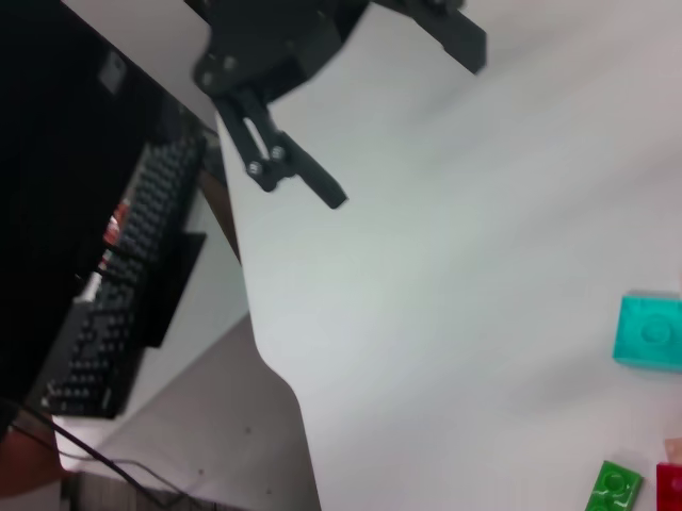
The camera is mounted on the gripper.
Which one's further back, the keyboard at column 123, row 289 or the teal block at column 650, row 333? Tell me briefly.
=> The keyboard is further away.
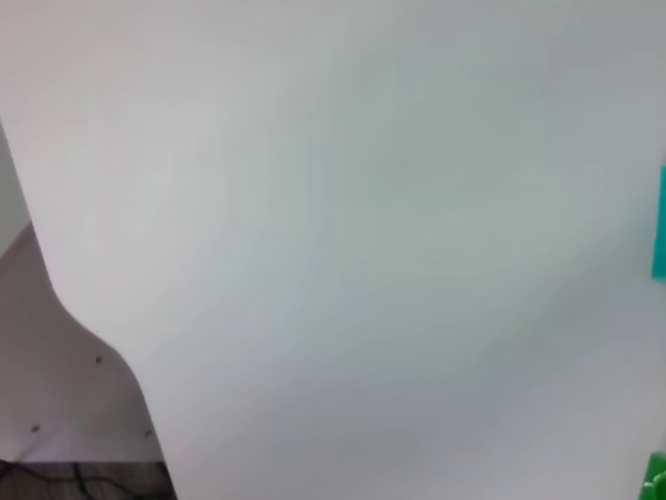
Which one's further back, the spot at column 79, row 378 or the spot at column 204, row 204? Tell me briefly.
=> The spot at column 79, row 378 is further away.
